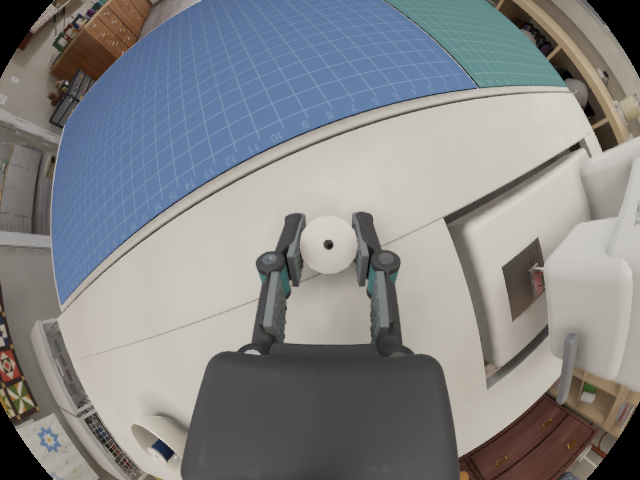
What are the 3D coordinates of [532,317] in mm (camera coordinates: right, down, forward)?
(258, 94, 159)

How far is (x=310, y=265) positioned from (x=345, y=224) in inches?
1.19

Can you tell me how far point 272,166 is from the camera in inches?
7.39

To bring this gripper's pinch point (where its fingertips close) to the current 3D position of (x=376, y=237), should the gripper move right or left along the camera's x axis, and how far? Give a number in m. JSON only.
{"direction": "right", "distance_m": 0.026}

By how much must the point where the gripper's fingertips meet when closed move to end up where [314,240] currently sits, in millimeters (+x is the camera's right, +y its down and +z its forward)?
(-9, 0, -15)

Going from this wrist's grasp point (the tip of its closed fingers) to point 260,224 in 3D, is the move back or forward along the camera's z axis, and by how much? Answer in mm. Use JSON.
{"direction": "forward", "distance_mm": 49}

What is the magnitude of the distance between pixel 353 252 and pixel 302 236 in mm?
30

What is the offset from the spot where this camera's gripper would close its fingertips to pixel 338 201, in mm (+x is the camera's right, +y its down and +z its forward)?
(10, -33, 46)

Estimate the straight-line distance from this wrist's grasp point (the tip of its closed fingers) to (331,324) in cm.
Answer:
8.3

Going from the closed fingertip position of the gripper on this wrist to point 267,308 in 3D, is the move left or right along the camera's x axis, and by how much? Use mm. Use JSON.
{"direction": "left", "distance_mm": 27}

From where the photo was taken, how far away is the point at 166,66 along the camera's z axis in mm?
211

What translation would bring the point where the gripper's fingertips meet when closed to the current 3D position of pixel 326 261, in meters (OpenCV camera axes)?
(-0.002, 0.012, -0.016)

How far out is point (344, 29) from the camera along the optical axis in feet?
0.630

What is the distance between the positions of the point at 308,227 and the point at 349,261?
30 mm

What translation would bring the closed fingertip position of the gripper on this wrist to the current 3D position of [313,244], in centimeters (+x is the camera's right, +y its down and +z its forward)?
(-0.9, 0.2, -1.5)

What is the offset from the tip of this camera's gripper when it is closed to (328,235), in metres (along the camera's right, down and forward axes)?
(-0.001, -0.003, -0.016)

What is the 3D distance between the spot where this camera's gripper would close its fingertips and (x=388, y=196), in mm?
79

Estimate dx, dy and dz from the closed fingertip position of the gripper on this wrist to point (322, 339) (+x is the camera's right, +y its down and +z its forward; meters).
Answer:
(-0.003, 0.087, 0.040)

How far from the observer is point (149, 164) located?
0.645ft

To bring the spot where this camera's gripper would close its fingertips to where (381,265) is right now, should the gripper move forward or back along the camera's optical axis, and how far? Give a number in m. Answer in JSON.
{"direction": "back", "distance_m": 0.039}
